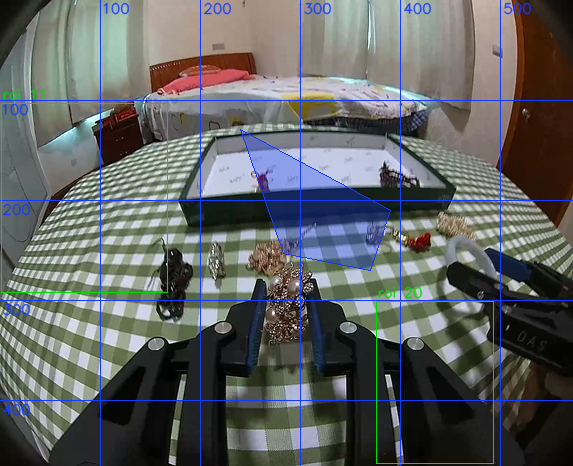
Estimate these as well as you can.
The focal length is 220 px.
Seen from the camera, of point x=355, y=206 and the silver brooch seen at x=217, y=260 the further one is point x=355, y=206.
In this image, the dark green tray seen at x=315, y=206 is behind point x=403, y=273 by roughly 4.8 centimetres.
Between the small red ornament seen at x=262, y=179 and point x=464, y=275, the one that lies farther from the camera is the small red ornament seen at x=262, y=179.
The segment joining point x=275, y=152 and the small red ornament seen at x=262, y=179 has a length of 12.4 centimetres.
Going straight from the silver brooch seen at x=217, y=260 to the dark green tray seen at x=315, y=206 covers 10.8 centimetres.
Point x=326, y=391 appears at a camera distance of 10.5 centimetres.
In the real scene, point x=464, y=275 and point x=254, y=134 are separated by 36.4 centimetres, point to point.
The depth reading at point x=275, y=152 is 36.3 centimetres.
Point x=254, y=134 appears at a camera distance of 35.9 centimetres.
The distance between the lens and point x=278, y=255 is 18.6 centimetres.
